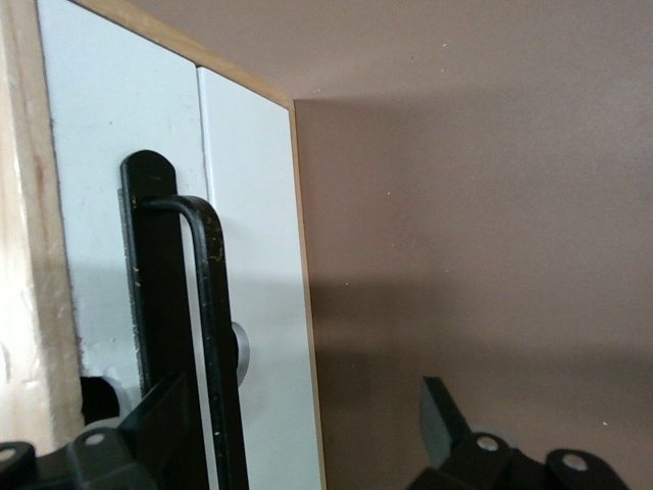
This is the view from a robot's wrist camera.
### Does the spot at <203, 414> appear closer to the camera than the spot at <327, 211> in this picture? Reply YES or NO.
YES.

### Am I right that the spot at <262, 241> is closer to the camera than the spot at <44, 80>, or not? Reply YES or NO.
NO.

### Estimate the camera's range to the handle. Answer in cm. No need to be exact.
16 cm.

